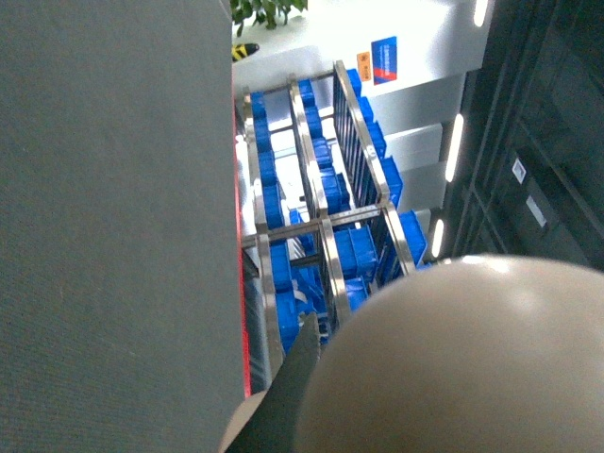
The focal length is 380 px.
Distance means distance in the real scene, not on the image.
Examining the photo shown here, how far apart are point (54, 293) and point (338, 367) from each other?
0.770 ft

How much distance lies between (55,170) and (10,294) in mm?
100

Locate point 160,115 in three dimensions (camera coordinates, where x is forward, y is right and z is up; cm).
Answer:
(48.3, -19.2, 15.3)

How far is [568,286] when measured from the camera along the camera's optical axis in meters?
0.073

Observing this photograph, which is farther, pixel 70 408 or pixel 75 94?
pixel 75 94

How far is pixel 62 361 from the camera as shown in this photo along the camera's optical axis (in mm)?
236

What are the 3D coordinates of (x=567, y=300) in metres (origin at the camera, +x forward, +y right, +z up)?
(0.070, 0.048, -0.012)

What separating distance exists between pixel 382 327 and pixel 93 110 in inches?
13.91

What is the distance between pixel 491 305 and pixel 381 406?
0.028m

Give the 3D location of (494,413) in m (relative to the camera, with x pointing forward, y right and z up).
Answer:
(0.062, 0.030, -0.030)

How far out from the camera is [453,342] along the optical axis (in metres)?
0.070

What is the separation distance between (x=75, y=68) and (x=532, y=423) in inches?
15.39

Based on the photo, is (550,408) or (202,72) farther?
(202,72)

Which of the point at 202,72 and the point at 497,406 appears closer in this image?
the point at 497,406

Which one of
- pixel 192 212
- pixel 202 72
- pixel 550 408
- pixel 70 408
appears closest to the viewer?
pixel 550 408

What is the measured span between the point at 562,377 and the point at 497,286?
0.019 m

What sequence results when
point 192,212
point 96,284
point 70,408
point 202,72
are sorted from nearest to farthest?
1. point 70,408
2. point 96,284
3. point 192,212
4. point 202,72

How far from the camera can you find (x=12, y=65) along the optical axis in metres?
0.253

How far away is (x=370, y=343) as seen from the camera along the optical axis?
78 mm

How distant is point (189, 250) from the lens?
0.474m

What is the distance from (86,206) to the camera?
0.960 ft

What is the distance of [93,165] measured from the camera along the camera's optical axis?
12.39 inches

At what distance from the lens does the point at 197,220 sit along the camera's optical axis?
0.526 m
